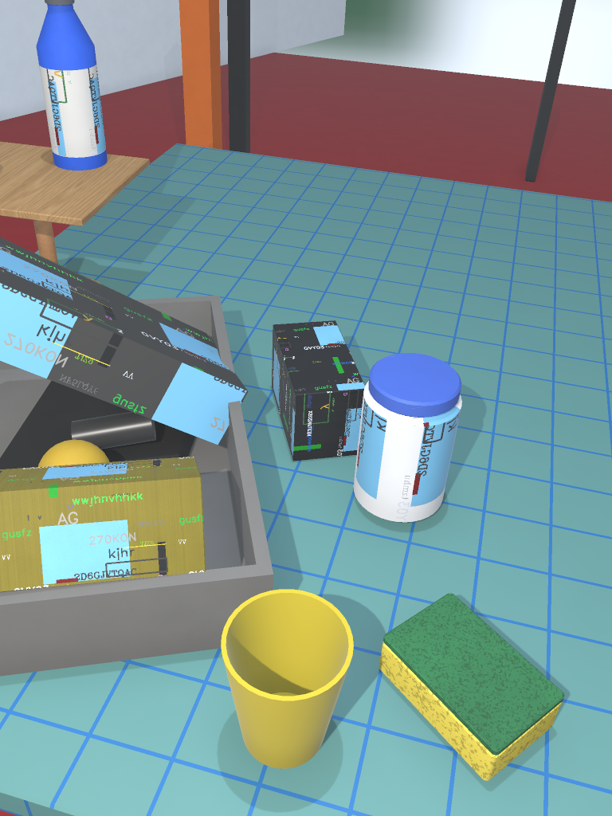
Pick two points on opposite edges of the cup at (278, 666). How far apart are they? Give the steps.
Real size ≈ 11.2 cm
Edges: (249, 752), (305, 591)
Apparent size = √((305 − 249)² + (752 − 591)²) = 170 px
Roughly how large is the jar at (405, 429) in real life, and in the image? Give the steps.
Real size ≈ 14.7 cm
Edges: (388, 519), (421, 353)
Apparent size = √((421 − 388)² + (519 − 353)²) = 169 px
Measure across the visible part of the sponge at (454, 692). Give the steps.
Real size ≈ 7.7 cm
Edges: (426, 719), (508, 643)
Apparent size = √((508 − 426)² + (719 − 643)²) = 112 px
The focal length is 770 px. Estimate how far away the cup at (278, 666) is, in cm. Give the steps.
Distance from the camera = focal length × real size ÷ apparent size = 770 × 11.2 ÷ 170 = 50.7 cm
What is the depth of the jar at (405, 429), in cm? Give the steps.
Distance from the camera = focal length × real size ÷ apparent size = 770 × 14.7 ÷ 169 = 67.0 cm
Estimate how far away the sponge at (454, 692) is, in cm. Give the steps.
Distance from the camera = focal length × real size ÷ apparent size = 770 × 7.7 ÷ 112 = 52.9 cm
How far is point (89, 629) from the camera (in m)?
0.532
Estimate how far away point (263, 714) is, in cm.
44.9
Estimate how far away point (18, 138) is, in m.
3.252
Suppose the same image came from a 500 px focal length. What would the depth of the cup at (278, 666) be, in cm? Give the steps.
Distance from the camera = focal length × real size ÷ apparent size = 500 × 11.2 ÷ 170 = 32.9 cm
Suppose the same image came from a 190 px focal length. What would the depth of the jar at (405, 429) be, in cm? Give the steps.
Distance from the camera = focal length × real size ÷ apparent size = 190 × 14.7 ÷ 169 = 16.5 cm
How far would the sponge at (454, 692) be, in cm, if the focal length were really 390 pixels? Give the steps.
Distance from the camera = focal length × real size ÷ apparent size = 390 × 7.7 ÷ 112 = 26.8 cm
